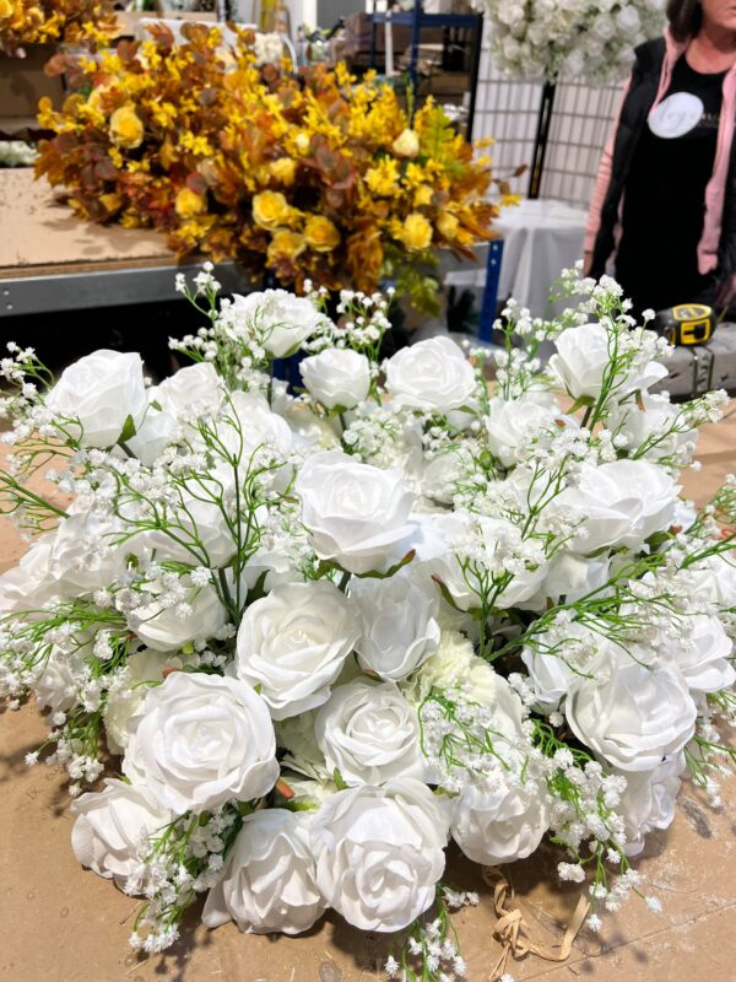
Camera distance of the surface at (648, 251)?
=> 182.1 centimetres
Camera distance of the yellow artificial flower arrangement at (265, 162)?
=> 139.6 centimetres
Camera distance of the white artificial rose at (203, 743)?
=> 62.7 centimetres
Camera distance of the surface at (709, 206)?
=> 169.7 centimetres
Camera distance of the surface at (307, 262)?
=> 142.8 centimetres
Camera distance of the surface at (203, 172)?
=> 142.7 centimetres
